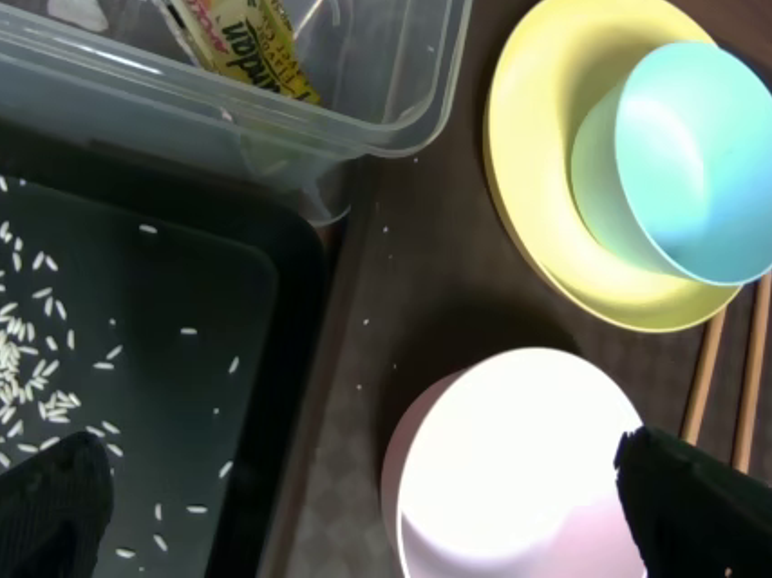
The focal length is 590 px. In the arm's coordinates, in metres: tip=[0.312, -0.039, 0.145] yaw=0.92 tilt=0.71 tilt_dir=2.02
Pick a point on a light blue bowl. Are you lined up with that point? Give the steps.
Light blue bowl: pixel (687, 186)
Going straight down, the gripper lands at: (220, 395)
Error right in the picture ≈ 0.246 m
Error up in the picture ≈ 0.108 m
Picture right, in the arm's axes = (cos(yaw), sin(yaw)) = (cos(0.92), sin(0.92)) = (0.606, 0.796)
Picture up, in the arm's axes = (-sin(yaw), cos(yaw)) = (-0.796, 0.606)
Move = error right × picture right + error up × picture up = 0.246 × (0.606, 0.796) + 0.108 × (-0.796, 0.606) = (0.063, 0.261) m
New position = tip + move = (0.312, -0.039) + (0.063, 0.261) = (0.375, 0.222) m
Distance to move = √(0.063² + 0.261²) = 0.268 m
Lined up (within 0.02 m)? 0.268 ≥ 0.02, so no
